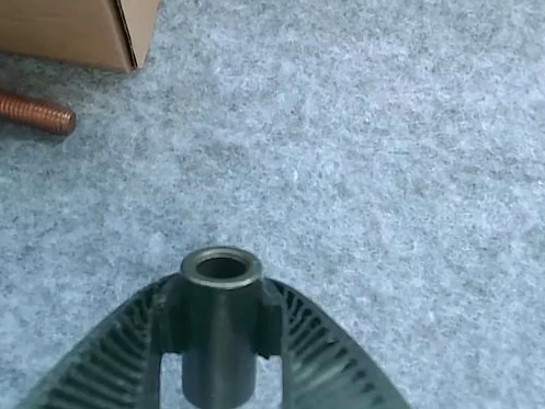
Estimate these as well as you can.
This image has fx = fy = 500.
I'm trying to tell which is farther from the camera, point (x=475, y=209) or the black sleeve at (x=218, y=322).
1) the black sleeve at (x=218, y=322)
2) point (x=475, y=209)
2
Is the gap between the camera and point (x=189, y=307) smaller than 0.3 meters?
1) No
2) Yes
2
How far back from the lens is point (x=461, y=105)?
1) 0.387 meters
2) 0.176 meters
2
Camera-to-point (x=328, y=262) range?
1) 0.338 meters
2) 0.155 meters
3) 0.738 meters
2
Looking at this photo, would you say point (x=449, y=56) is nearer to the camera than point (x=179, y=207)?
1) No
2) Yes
1
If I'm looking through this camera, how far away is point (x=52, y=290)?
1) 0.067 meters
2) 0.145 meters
2
